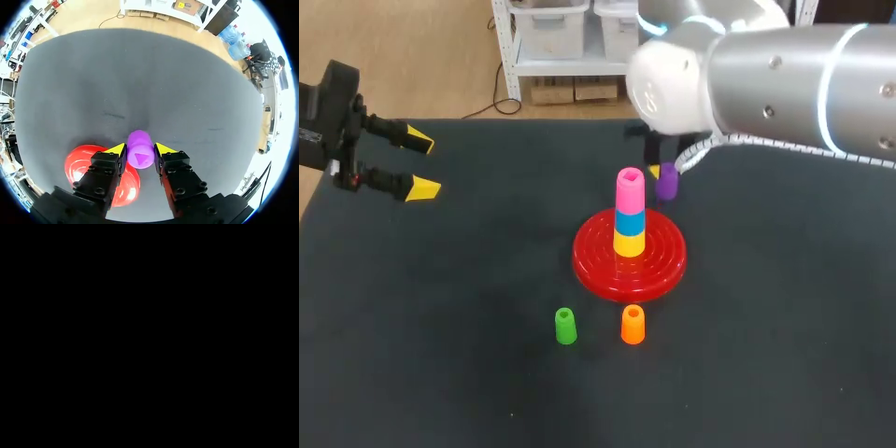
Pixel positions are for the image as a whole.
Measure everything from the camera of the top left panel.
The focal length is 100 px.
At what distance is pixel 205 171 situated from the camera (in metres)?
0.174

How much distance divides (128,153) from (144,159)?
0.020 metres

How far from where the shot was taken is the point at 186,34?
0.596 feet

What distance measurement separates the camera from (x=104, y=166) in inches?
2.87

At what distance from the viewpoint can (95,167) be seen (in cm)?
7.0

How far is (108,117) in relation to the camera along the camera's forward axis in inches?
6.33

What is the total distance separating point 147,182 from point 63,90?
263 millimetres

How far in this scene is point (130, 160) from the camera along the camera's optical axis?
0.351 ft

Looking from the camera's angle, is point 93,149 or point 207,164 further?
point 207,164

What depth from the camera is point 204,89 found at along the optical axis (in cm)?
17.0

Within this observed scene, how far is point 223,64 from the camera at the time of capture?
174 mm

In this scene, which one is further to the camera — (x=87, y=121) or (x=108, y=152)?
(x=87, y=121)

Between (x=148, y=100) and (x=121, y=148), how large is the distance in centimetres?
9.0

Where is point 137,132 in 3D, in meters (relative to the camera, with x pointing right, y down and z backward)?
(-0.009, 0.033, -0.139)

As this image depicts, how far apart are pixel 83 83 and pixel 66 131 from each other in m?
0.108

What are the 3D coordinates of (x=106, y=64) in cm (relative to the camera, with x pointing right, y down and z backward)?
(-6.9, -8.2, -15.9)

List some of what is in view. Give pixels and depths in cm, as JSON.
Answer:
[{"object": "purple cylinder", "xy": [140, 156], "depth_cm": 10.6}]

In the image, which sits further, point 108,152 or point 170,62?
point 170,62
